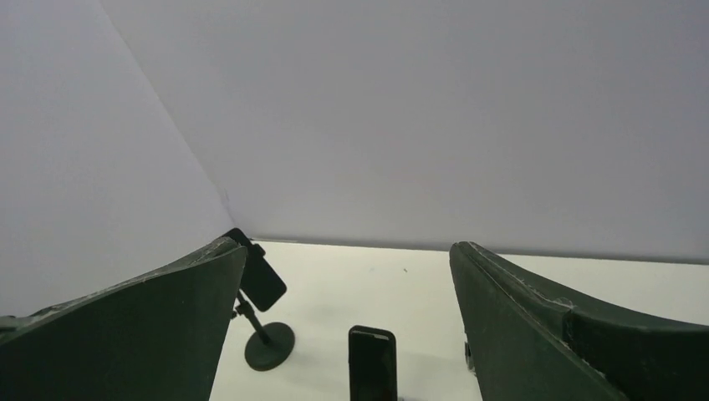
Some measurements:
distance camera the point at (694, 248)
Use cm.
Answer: about 65.5 cm
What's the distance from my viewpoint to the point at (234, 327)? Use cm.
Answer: about 86.0 cm
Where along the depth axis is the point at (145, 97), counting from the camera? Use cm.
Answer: about 89.7 cm
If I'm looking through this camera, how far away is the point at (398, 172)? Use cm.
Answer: about 80.1 cm
